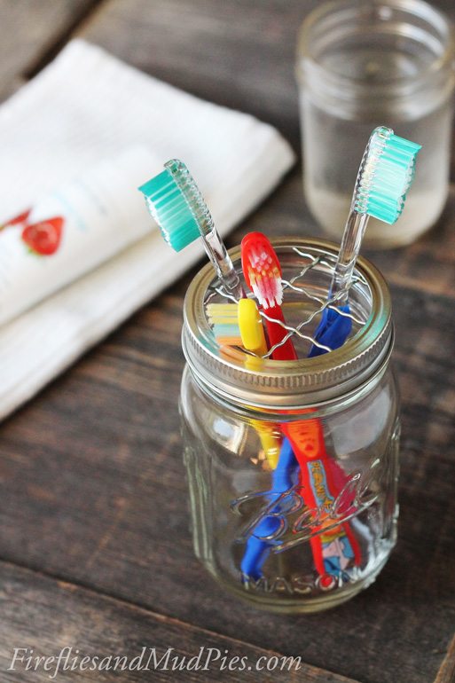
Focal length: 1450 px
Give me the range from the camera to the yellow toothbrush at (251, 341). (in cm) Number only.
50.1

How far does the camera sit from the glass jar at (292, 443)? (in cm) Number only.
52.0

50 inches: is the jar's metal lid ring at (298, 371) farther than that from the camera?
Nope.

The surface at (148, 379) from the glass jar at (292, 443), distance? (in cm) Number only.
16.8

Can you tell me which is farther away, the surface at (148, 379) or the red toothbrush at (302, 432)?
surface at (148, 379)

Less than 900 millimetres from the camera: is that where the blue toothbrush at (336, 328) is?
Yep.

